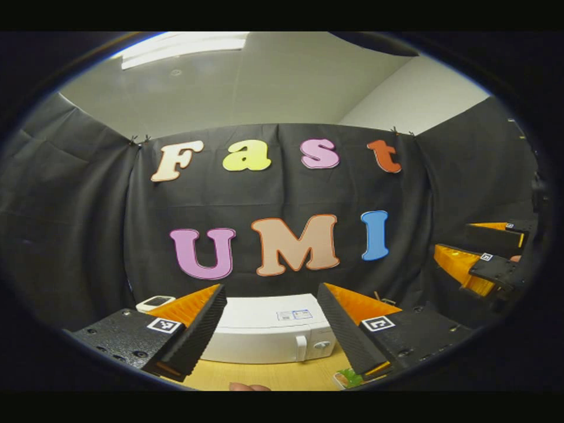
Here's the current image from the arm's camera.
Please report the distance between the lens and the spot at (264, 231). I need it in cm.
73.2 centimetres
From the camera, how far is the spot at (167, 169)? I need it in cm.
72.7 centimetres
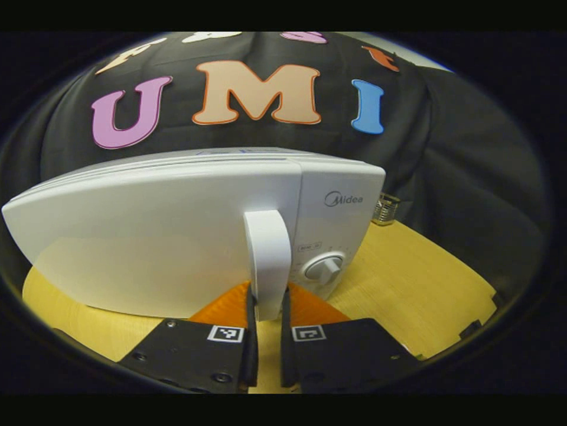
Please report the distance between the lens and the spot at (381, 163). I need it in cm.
62.1 centimetres
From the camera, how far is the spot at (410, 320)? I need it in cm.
19.3 centimetres
